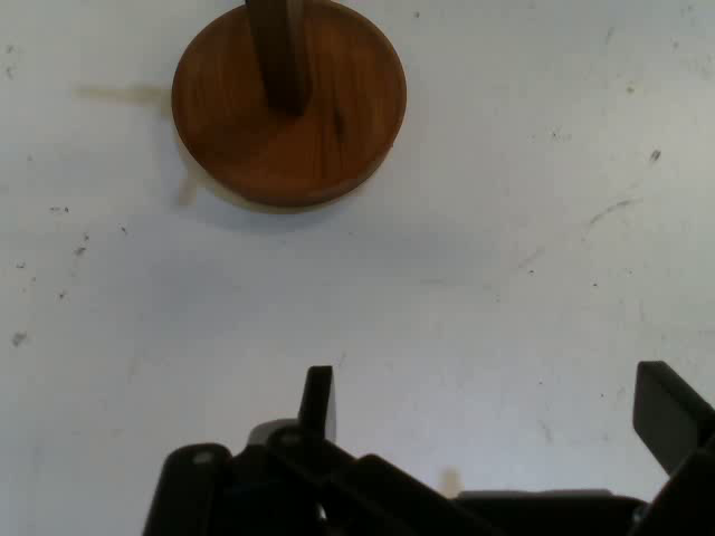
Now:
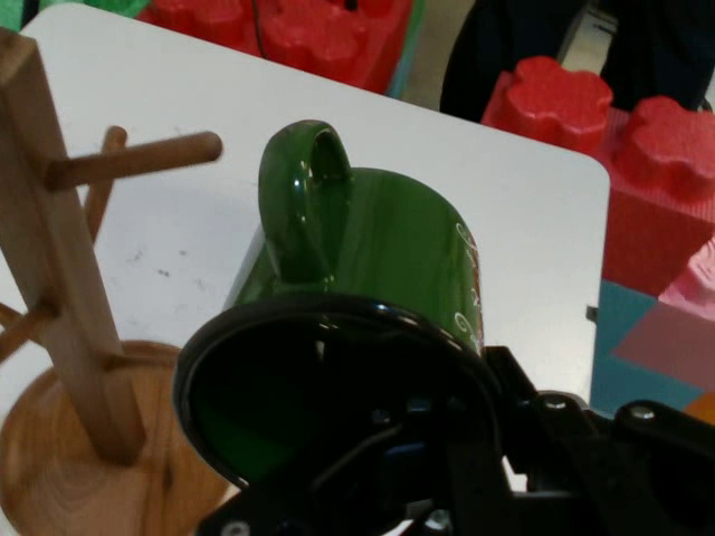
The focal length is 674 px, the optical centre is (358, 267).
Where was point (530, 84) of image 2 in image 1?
out of view
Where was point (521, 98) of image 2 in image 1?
out of view
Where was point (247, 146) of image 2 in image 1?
out of view
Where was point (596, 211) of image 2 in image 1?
out of view
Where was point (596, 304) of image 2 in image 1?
out of view
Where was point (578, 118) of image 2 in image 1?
out of view
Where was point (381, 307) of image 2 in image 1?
out of view
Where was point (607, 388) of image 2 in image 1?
out of view
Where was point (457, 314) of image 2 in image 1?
out of view
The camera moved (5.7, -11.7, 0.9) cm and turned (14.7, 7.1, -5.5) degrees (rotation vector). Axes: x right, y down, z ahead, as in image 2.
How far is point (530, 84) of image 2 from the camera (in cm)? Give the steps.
Match in image 1: out of view, so can't triangulate
Depth ~ 79.3 cm
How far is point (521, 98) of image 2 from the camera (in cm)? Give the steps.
Match in image 1: out of view, so can't triangulate
Depth ~ 77.7 cm
